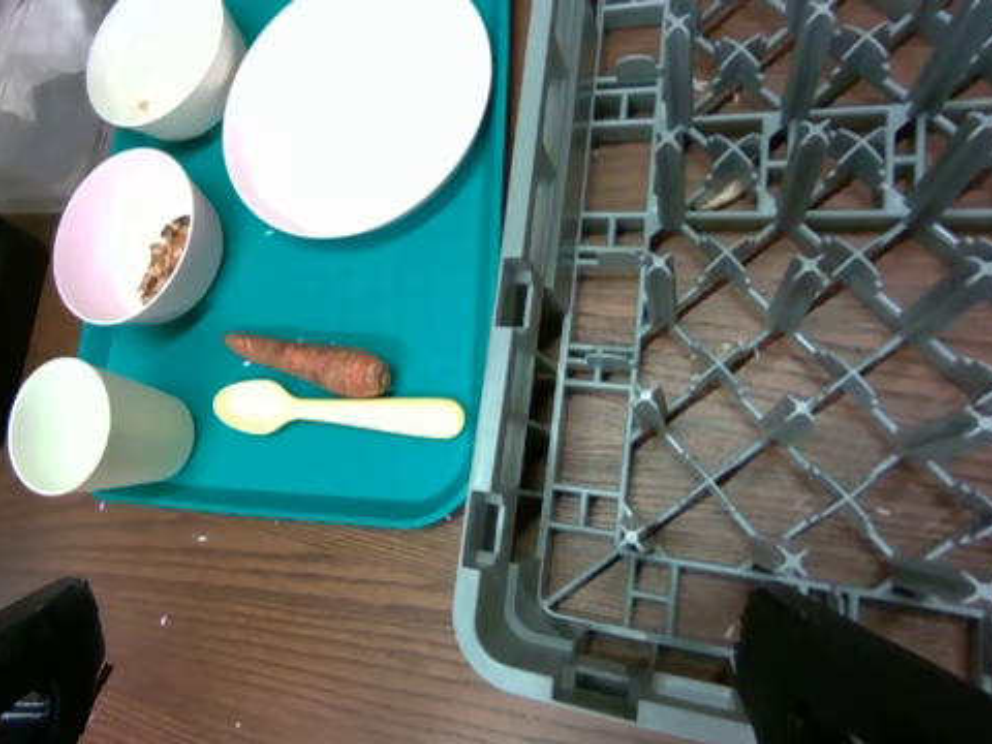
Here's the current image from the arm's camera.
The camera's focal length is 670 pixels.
From the jaws, how far left or right is the white cup at pixel (100, 437)? [cm]
left: 17.3
Describe the move, relative to the hand, that would put the fingertips at the white-pinkish plate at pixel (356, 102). [cm]
left: 4.3, up: 4.8, forward: 39.7
Lateral offset direction of the carrot stick relative to the TCP: left or right?
left
What's the approach-axis offset to the white cup at pixel (100, 437) from the fingertips? [cm] Number only.
24.0
